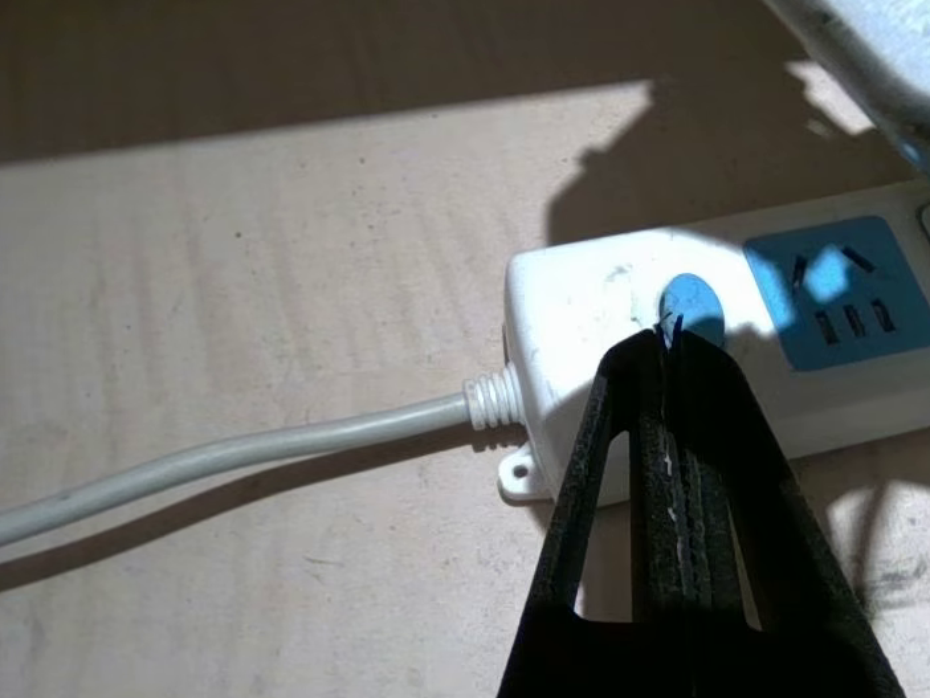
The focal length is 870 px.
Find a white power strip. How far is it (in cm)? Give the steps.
Location: (873, 360)
Edges: (846, 195), (889, 435)
Size in pixels = √((889 - 846)² + (435 - 195)²) = 244 px
True size ≈ 5.0 cm
Distance from the camera = focal length × true size / size in pixels = 870 × 5.0 / 244 = 17.8 cm
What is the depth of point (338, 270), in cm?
22.5
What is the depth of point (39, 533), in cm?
19.1
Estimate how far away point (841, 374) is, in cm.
16.4
